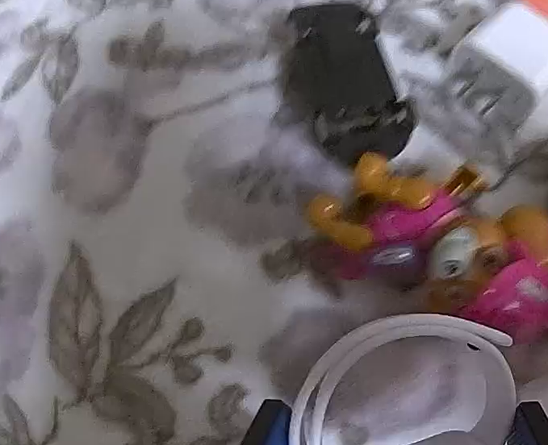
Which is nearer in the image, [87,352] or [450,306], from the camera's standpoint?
[450,306]

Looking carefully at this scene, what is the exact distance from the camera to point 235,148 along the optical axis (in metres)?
0.19

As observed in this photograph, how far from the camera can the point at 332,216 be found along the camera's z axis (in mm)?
162

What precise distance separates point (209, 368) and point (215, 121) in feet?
0.31

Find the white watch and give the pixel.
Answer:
[399,438]

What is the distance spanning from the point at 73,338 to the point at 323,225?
0.10 metres

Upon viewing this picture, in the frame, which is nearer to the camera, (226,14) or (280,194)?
(280,194)

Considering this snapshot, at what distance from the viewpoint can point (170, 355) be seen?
0.16m

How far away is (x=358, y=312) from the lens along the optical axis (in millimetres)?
164

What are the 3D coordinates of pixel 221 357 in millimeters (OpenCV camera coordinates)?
(-19, 44, 162)

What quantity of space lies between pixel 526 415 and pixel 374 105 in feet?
0.39

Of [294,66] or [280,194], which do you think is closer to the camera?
[280,194]

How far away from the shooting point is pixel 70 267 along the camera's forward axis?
0.18 meters

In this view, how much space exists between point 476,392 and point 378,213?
2.75 inches

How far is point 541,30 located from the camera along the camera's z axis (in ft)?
0.59

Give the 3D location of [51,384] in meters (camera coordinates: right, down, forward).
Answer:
(-0.084, 0.055, 0.162)

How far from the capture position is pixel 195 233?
0.588 ft

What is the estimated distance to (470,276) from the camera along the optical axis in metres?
0.13
